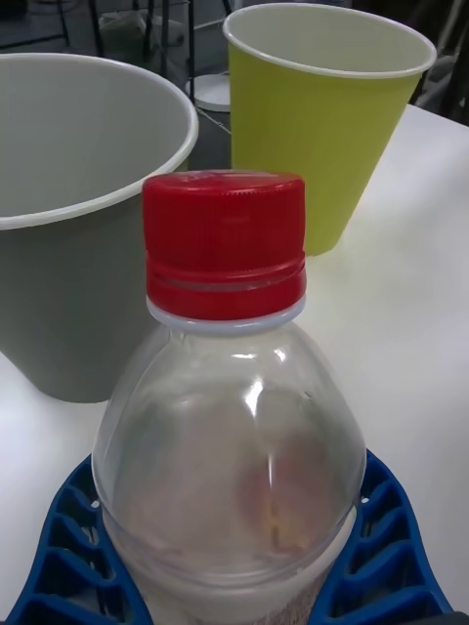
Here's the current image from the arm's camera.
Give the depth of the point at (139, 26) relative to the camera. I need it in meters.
I'd say 3.060 meters.
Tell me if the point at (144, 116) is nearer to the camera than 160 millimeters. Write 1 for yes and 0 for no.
0
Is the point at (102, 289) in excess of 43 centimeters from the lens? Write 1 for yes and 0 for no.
0
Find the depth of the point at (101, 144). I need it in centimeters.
33.2 centimeters, roughly.
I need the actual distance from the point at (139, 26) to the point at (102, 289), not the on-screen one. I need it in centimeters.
370.6 centimeters
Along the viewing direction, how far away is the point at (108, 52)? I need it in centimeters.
It's about 273.2 centimeters away.
